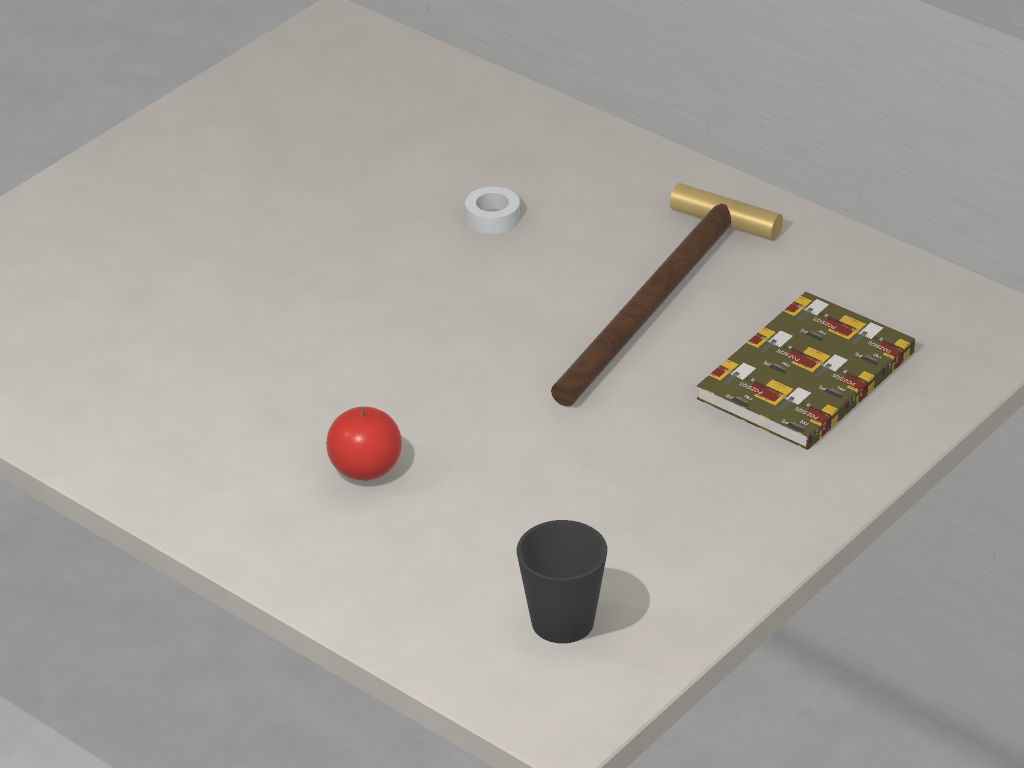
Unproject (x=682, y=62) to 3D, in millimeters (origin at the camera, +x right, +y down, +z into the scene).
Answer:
(177, -335, 3212)

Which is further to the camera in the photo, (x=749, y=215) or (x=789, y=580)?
(x=749, y=215)

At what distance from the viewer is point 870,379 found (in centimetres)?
279.1

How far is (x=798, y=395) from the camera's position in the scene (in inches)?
109.17

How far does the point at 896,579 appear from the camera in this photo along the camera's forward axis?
133.86 inches

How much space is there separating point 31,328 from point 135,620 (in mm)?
808

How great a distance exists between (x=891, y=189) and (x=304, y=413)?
688 millimetres

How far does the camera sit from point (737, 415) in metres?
2.776

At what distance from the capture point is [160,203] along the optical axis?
305.3 cm

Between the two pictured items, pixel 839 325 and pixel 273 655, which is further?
pixel 273 655

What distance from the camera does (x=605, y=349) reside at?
2819mm

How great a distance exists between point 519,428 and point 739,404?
198mm

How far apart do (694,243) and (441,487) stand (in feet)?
1.318

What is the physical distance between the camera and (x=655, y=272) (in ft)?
9.546

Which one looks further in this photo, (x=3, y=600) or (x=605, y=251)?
(x=3, y=600)

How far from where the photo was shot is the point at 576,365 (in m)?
2.797

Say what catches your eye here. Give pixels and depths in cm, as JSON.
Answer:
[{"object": "book", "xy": [806, 370], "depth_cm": 280.1}]

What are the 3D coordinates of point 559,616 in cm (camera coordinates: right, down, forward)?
(3.9, 19.0, 252.3)
